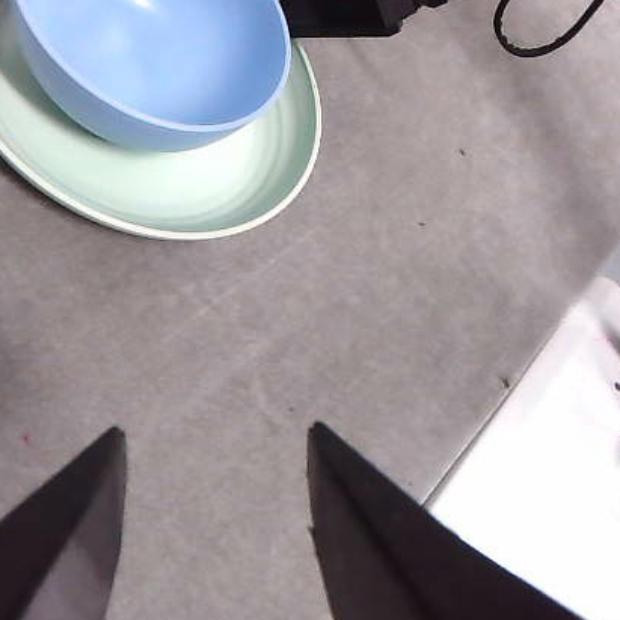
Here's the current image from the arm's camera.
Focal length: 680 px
[request] In the wrist cam view, is the bowl @ 150,29 up or down from where the gripper points, and by how much?
[reply] 0.069 metres up
[request] Should you shift left or right to be lined up with the plate @ 180,183?
[reply] left
[request] Let me know the depth of the bowl @ 150,29.
[reply] ~0.384 metres
